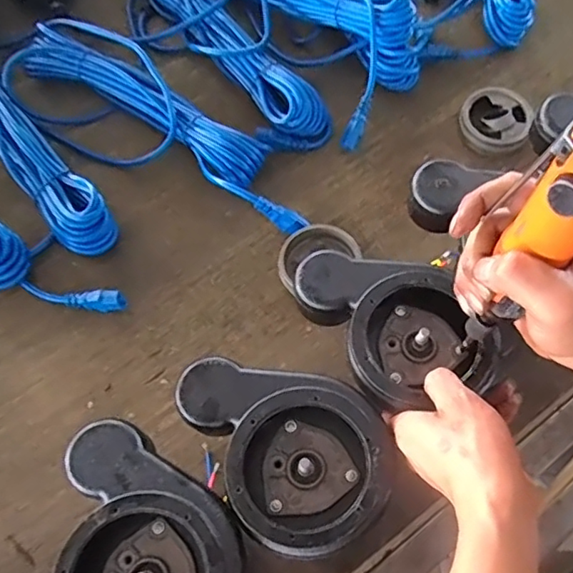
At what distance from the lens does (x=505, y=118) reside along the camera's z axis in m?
0.72

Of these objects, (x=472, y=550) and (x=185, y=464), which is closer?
(x=472, y=550)

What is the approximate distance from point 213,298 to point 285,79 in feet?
0.94

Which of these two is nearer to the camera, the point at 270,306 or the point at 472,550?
the point at 472,550

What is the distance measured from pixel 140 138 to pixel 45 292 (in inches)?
9.09

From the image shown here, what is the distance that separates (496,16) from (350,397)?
24.65 inches

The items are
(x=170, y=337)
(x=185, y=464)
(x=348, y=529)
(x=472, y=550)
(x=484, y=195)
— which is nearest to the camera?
(x=472, y=550)

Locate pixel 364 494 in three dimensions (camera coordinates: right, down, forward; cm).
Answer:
(5.2, 14.1, 36.8)

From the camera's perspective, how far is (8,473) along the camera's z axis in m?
0.59

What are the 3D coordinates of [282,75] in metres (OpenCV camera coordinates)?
(-0.002, -0.254, 0.732)

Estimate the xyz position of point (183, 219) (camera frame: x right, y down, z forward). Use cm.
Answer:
(-12.1, -7.7, 70.8)

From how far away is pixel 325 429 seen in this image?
412 millimetres

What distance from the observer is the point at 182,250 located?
69.3cm

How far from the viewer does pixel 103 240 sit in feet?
2.24

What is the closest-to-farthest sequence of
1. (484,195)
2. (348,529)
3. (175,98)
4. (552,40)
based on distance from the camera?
(484,195) → (348,529) → (175,98) → (552,40)

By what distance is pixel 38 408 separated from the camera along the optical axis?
618mm

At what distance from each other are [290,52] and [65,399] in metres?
0.54

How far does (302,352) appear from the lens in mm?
630

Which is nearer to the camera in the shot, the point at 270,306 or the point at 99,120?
the point at 270,306

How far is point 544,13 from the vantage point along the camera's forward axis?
829 millimetres

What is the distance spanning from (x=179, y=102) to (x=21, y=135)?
0.613ft

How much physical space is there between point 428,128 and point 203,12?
32.8cm

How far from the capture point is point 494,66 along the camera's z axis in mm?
799
